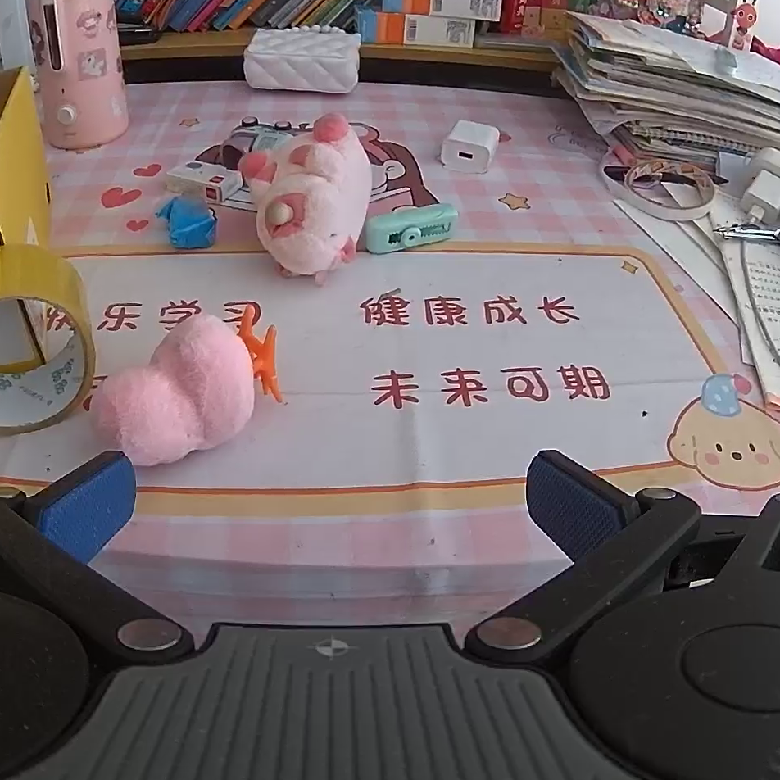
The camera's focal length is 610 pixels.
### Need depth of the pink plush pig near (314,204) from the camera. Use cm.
around 35.1 cm

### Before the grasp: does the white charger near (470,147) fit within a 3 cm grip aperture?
no

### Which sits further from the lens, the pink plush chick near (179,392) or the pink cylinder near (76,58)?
the pink cylinder

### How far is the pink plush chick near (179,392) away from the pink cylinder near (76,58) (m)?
around 0.383 m

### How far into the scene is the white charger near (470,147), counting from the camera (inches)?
around 19.8 in

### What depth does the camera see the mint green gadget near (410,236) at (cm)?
around 40.7 cm

